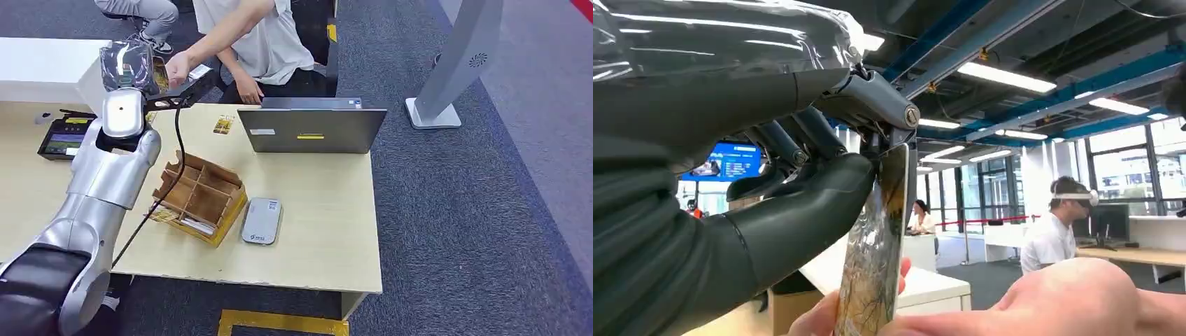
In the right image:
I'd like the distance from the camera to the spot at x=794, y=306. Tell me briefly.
The range from the camera to the spot at x=794, y=306 is 0.865m.
